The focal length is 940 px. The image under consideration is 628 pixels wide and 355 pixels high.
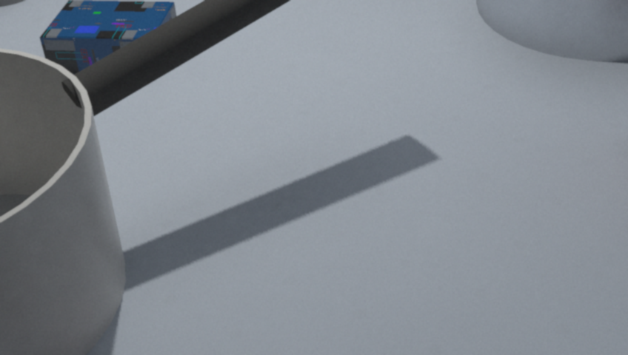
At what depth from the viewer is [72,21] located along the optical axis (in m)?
0.637

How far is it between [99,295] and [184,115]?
182mm

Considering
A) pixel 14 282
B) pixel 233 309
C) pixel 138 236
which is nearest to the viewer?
pixel 14 282

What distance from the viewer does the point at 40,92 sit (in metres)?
0.474

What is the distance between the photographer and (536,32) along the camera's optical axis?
2.015ft

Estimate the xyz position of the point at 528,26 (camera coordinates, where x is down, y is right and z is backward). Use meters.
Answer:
(-0.099, 0.141, -0.616)

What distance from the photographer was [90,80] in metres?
0.444

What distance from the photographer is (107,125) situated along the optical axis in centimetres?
58.4

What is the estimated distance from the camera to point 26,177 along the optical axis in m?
0.518

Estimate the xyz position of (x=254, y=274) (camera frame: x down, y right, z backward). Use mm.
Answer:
(48, -30, -468)

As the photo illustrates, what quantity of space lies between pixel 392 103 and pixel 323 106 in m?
0.042

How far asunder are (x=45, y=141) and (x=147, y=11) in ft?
0.579

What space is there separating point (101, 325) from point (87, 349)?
1.3 centimetres

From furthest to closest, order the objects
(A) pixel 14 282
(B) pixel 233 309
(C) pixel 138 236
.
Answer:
1. (C) pixel 138 236
2. (B) pixel 233 309
3. (A) pixel 14 282

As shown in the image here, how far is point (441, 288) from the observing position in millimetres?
451

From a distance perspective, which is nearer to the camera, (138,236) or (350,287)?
(350,287)

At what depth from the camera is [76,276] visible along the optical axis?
40.9cm

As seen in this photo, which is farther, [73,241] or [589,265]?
[589,265]

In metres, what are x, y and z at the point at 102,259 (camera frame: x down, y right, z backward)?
(0.038, -0.097, -0.430)

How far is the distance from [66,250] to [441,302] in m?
0.174

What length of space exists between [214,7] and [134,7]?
199 millimetres

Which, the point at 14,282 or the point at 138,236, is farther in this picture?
the point at 138,236

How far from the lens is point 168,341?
0.435 metres
